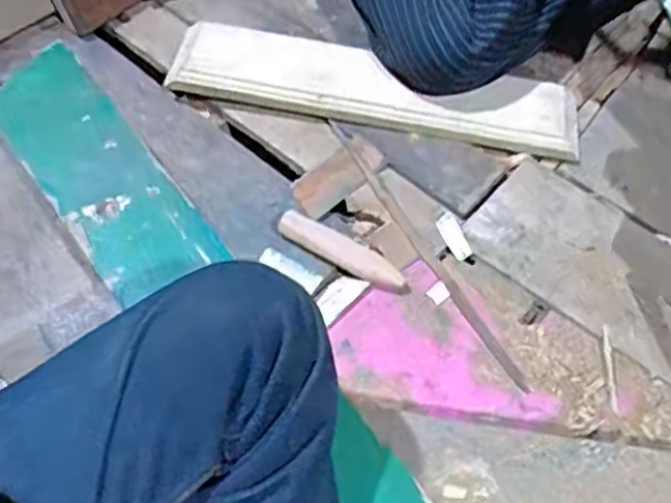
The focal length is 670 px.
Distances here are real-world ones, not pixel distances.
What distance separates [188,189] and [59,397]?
1.349 feet

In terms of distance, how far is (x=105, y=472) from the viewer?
352 millimetres

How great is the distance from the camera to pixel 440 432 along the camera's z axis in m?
0.550

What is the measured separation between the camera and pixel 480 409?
0.653m

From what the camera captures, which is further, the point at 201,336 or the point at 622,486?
the point at 622,486

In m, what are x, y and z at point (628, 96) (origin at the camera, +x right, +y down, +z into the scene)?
(0.380, -0.201, 0.865)

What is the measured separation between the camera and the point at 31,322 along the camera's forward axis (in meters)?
0.671

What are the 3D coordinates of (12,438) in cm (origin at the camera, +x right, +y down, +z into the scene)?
(-17.3, 10.0, 35.8)

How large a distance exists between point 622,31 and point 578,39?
8.1 cm

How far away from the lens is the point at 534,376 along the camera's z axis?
0.669 m

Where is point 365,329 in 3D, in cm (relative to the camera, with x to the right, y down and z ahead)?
(3.0, 8.1, 68.6)

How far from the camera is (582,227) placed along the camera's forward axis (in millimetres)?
749

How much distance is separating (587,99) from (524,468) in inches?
20.45

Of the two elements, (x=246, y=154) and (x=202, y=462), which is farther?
(x=246, y=154)

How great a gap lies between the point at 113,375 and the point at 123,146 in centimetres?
30.8

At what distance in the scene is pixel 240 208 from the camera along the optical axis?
75.0 centimetres

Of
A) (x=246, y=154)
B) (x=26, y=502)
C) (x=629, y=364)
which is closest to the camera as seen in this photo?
(x=26, y=502)

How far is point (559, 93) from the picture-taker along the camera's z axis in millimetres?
830

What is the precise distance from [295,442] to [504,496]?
0.225m

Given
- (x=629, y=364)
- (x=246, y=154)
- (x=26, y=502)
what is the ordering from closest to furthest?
1. (x=26, y=502)
2. (x=629, y=364)
3. (x=246, y=154)

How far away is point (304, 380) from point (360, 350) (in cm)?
28.4

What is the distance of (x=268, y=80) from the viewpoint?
31.96 inches

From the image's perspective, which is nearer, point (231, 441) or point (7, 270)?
point (231, 441)
